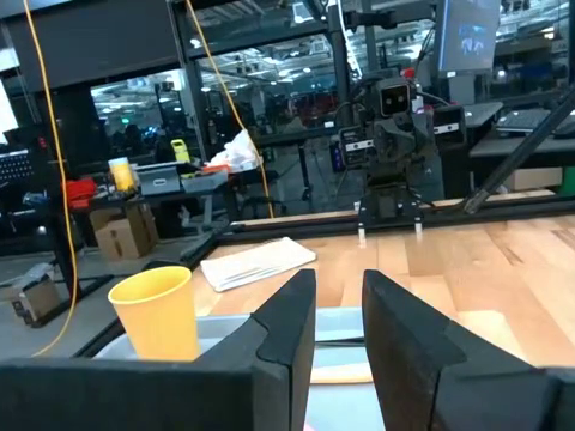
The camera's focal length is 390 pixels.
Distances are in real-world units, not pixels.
What's the spatial distance between the spot at x=49, y=284 and the spot at x=97, y=317?

Roughly 0.38 m.

How far into the scene is the spot at x=49, y=284, counting from the camera?

Roughly 2.12 m.

Tell me the distance from the viewpoint to the spot at x=44, y=274.

Roughly 2.14 m.

